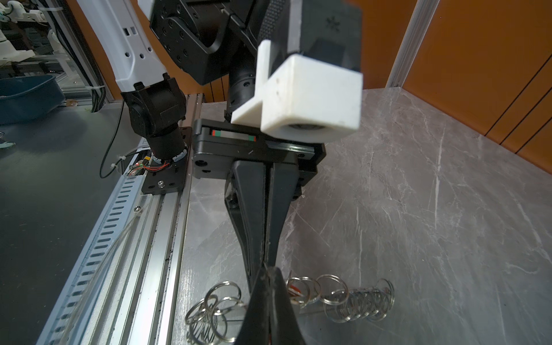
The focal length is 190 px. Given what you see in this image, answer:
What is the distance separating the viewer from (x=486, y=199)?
0.341 m

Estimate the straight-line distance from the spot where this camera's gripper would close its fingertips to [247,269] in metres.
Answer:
0.045

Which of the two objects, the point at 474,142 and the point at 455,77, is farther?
the point at 455,77

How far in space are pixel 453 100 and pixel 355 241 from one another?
58.9cm

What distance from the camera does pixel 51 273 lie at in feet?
0.821

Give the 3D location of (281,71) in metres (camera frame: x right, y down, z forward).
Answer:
(0.005, -0.034, 0.074)

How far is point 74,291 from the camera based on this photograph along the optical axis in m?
0.236

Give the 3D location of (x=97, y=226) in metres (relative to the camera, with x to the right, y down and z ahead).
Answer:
(-0.265, 0.087, 0.300)

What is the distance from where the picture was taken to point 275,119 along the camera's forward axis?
8.0cm

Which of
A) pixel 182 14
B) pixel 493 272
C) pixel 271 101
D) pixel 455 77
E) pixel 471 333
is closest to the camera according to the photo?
pixel 271 101

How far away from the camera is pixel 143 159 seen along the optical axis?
0.412 meters

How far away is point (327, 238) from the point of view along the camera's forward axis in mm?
287

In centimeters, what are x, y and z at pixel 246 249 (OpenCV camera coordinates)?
(-1.6, 5.6, 13.9)

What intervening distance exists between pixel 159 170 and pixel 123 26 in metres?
0.216

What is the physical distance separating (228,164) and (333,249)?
0.216 m

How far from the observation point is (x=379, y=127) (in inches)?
20.06

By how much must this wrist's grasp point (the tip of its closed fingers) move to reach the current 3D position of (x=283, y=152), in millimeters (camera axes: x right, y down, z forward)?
(11, -60, 46)

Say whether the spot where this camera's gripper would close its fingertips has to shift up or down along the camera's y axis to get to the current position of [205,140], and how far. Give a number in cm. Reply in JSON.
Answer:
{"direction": "up", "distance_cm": 6.6}

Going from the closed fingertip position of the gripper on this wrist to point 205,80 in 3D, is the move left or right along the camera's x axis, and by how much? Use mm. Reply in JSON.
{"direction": "left", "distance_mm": 62}

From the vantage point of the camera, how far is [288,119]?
7.4cm

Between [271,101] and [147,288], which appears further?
[147,288]

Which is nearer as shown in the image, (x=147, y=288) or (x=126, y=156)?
(x=147, y=288)

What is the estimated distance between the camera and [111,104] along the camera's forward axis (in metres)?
0.590

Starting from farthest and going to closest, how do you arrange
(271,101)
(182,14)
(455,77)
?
1. (455,77)
2. (182,14)
3. (271,101)

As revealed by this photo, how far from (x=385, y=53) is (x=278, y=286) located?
2.758ft

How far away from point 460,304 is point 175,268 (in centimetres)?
35.3

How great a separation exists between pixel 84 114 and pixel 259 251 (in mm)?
693
